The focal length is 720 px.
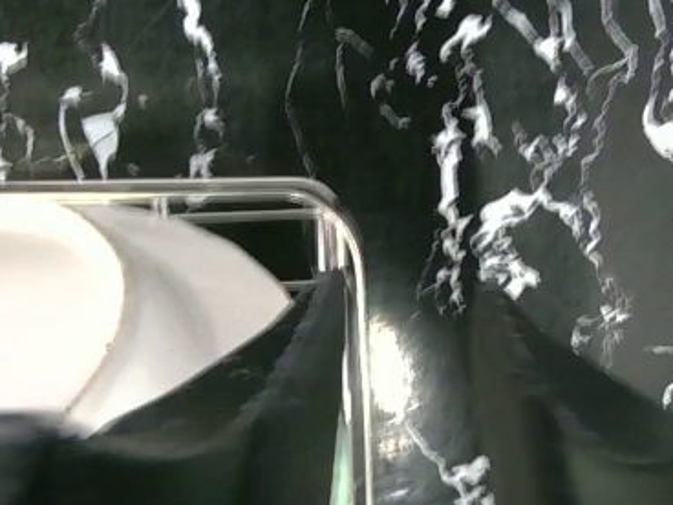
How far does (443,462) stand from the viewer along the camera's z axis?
335 millimetres

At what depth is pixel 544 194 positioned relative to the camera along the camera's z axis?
0.304 metres

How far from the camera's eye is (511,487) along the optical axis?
7.9 cm

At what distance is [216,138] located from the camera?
30.5 cm

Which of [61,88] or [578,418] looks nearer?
[578,418]

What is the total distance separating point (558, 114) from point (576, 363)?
0.220 meters

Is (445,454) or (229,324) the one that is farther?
(445,454)

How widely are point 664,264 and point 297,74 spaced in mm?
182

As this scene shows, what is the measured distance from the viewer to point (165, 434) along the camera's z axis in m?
0.075

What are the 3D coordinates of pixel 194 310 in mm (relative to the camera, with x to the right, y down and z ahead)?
(-40, 16, 214)

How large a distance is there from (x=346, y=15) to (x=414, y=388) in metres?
0.166

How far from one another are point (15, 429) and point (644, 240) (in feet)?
1.017

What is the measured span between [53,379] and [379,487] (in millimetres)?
191

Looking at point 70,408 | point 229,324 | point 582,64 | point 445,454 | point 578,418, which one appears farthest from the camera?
point 445,454

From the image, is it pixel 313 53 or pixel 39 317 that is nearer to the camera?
pixel 39 317

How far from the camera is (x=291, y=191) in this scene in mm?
309

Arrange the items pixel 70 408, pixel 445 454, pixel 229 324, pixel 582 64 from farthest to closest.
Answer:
pixel 445 454 → pixel 582 64 → pixel 229 324 → pixel 70 408

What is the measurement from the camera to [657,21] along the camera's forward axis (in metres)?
0.284

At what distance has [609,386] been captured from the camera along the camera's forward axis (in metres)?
0.089

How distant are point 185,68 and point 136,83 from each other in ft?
0.070

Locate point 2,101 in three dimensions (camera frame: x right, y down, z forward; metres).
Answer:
(-0.137, -0.063, 0.305)

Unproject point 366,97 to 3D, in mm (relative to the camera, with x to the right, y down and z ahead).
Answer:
(13, -65, 298)

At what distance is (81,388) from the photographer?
0.185 meters
